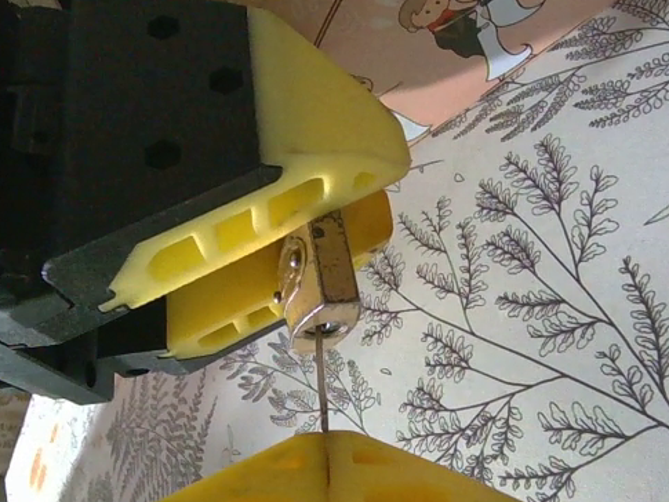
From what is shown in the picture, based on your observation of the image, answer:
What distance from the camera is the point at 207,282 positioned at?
124mm

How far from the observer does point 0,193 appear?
0.089 m

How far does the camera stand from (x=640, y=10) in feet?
0.417

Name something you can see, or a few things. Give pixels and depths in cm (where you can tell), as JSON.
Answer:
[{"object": "padlock", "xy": [319, 286], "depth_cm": 9.9}, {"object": "key", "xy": [322, 385]}]

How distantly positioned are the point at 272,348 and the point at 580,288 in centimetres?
12.8

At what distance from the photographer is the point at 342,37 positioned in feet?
0.439

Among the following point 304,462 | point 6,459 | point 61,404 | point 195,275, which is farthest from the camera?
point 6,459

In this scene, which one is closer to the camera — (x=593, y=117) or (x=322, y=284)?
(x=322, y=284)

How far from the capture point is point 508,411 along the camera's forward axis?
0.123m

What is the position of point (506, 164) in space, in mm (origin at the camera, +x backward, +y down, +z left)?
(-146, -23, -46)

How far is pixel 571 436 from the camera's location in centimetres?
11.0

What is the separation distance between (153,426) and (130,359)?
0.619ft

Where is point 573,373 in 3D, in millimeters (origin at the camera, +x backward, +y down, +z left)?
(-114, 26, -50)

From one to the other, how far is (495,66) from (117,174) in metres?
0.110

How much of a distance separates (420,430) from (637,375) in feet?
0.189

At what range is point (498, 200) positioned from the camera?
0.144 m

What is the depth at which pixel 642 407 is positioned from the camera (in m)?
0.101

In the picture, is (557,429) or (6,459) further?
(6,459)
